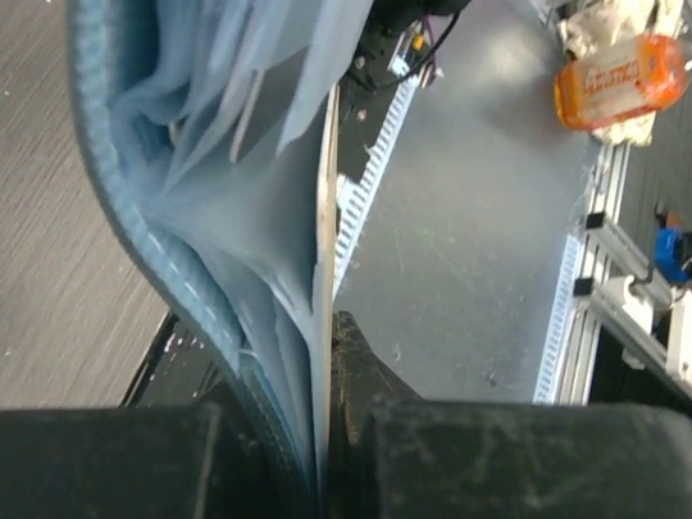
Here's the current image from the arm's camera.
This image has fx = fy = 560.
How far does the camera sit from the spot at (x=661, y=18) (centimetres)? Roughly is fine. Tell me briefly. Answer: Close to 86 cm.
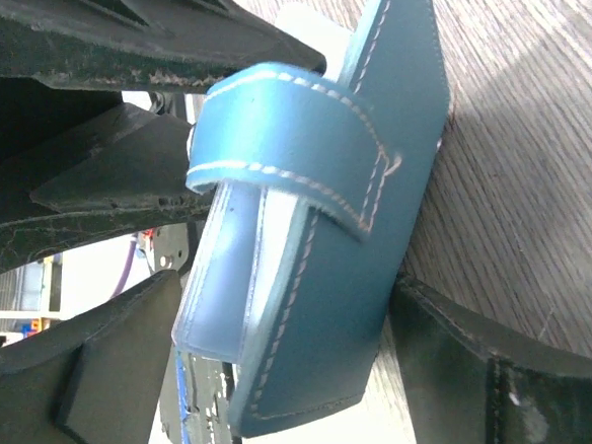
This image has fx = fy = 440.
How far does the camera sit from the spot at (x=521, y=225) (centimetres)? Roughly is fine. Tell me briefly. Answer: Close to 13 cm.
